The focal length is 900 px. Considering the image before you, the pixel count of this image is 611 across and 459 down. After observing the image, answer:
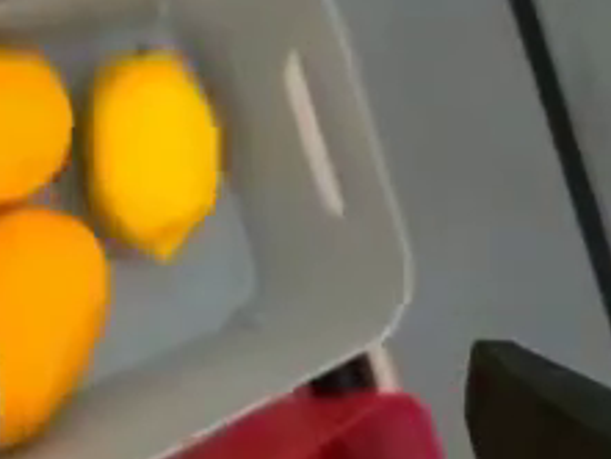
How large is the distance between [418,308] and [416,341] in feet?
0.19

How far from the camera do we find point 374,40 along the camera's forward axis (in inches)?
63.53

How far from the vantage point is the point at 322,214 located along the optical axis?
1.097ft

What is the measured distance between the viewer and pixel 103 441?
0.26 metres

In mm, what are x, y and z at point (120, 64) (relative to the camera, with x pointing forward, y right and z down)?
(306, -64, -57)

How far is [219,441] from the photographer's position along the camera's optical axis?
13.21 inches

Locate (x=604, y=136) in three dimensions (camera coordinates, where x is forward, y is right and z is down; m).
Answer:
(1.983, 0.598, -0.190)

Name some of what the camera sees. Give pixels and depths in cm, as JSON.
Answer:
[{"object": "grey basket", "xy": [344, 255], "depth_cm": 32.9}]

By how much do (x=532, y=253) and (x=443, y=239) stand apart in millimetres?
230

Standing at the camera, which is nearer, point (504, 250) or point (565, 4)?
point (504, 250)

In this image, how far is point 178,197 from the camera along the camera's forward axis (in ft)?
0.99

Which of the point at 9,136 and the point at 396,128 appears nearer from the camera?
the point at 9,136

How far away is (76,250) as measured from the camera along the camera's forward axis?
269mm

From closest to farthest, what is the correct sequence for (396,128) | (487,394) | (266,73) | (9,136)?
(487,394), (9,136), (266,73), (396,128)

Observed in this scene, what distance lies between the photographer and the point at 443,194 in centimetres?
167.9

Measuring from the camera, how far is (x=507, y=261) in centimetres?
176.6

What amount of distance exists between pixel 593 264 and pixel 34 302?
178.9cm

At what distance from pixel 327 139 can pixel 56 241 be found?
107 millimetres
